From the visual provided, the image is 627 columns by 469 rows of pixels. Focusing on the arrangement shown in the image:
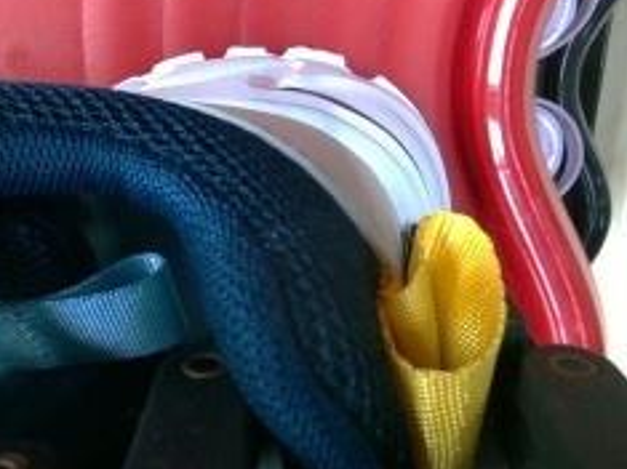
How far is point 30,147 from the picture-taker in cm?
7.2

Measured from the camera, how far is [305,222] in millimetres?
74

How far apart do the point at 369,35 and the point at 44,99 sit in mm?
93

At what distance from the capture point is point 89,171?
73 millimetres

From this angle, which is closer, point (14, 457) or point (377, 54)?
point (14, 457)

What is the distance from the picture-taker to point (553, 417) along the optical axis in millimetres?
65

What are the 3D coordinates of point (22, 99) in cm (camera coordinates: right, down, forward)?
(-3.7, -1.7, 7.3)

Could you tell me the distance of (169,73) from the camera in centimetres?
12.6

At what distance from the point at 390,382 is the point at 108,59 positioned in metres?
0.11

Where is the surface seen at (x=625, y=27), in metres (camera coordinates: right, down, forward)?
(0.209, -0.139, 0.391)

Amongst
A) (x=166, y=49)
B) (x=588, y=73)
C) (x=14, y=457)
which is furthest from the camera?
(x=588, y=73)

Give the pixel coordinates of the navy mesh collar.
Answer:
[137,185]

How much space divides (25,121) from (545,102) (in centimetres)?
29.1

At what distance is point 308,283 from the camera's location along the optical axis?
71 millimetres

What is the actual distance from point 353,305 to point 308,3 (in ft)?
0.32

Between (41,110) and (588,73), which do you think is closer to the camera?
(41,110)

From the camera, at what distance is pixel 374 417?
0.07m

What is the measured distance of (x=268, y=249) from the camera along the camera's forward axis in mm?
71
